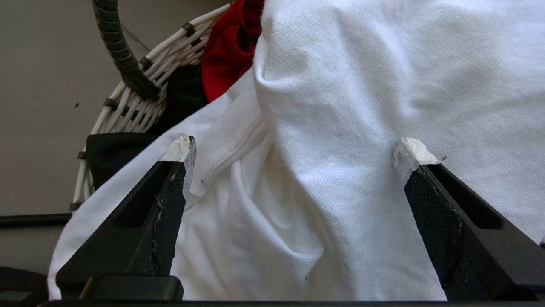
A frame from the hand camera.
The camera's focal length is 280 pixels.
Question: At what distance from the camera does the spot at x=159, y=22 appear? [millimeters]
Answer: 479

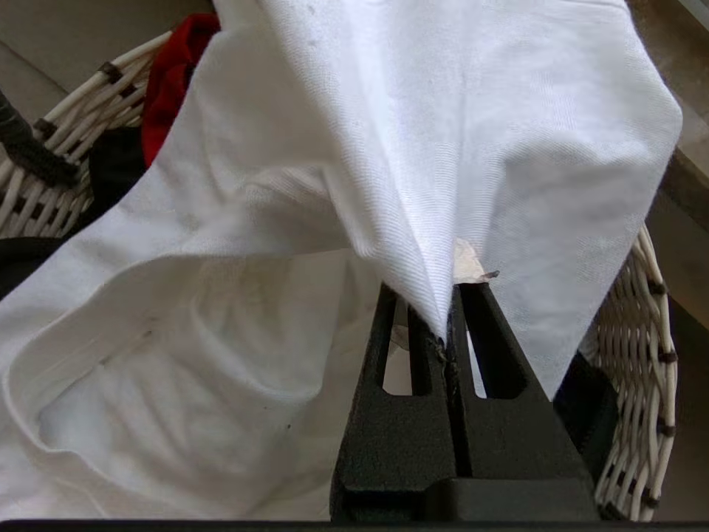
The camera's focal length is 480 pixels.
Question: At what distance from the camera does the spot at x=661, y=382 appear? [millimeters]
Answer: 238

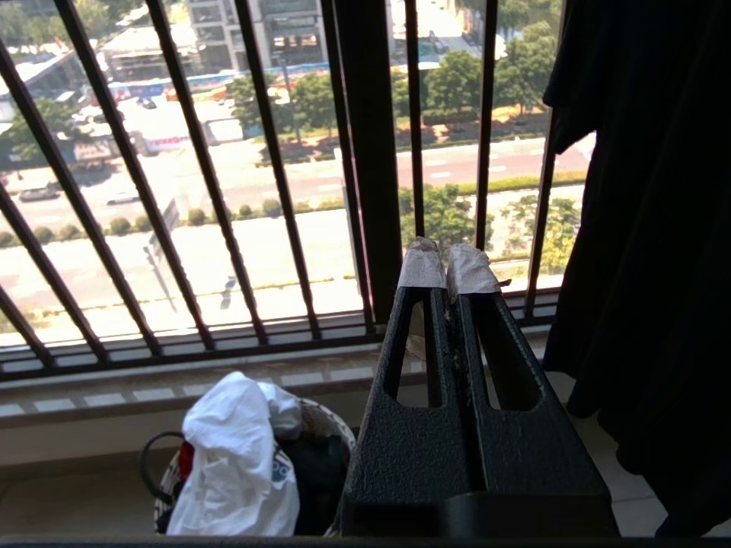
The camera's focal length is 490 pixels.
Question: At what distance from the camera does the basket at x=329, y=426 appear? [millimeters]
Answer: 968

